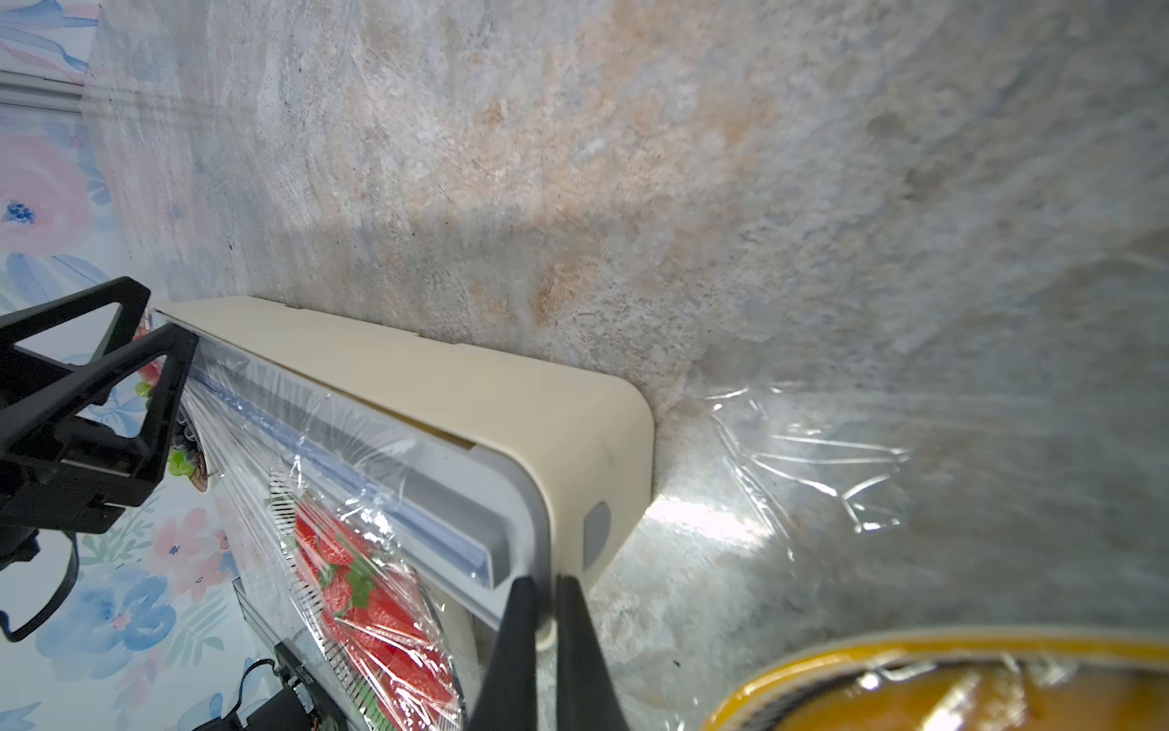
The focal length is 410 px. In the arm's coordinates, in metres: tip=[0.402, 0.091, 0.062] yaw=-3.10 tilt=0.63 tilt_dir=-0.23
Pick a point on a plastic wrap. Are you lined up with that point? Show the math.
Plastic wrap: pixel (306, 455)
Spot straight below the gripper: (610, 540)
Offset right in the picture ≈ -0.106 m
Offset up in the picture ≈ 0.004 m
Picture right, in the arm's axes = (cos(yaw), sin(yaw)) = (cos(-3.10), sin(-3.10)) = (-0.999, -0.042)
Picture up, in the arm's axes = (-sin(yaw), cos(yaw)) = (0.042, -0.999)
Move = offset right · picture right + offset up · picture up = -0.106 · (-0.999, -0.042) + 0.004 · (0.042, -0.999) = (0.106, 0.000) m
Target = tip + move = (0.402, 0.091) + (0.106, 0.000) = (0.508, 0.091) m
Length of the move = √(0.106² + 0.000²) = 0.106 m
Lined up (within 0.02 m)? 0.106 ≥ 0.02, so no
